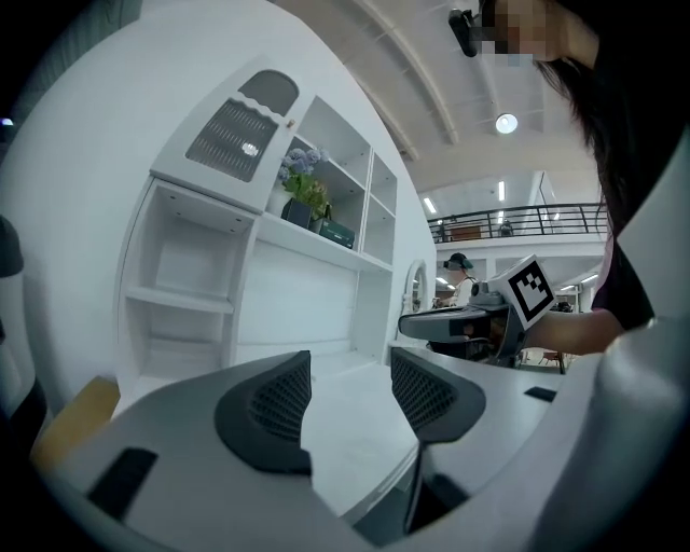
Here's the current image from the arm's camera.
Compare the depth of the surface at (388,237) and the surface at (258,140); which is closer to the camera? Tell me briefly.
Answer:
That would be the surface at (258,140).
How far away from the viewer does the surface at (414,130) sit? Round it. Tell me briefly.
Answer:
Looks like 154 inches.
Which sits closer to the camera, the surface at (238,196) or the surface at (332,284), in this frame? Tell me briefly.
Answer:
It looks like the surface at (238,196) is nearer.
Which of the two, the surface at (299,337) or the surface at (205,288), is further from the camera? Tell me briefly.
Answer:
The farther one is the surface at (299,337).
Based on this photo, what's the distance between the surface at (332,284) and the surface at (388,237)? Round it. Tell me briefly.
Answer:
Looks like 16 inches.
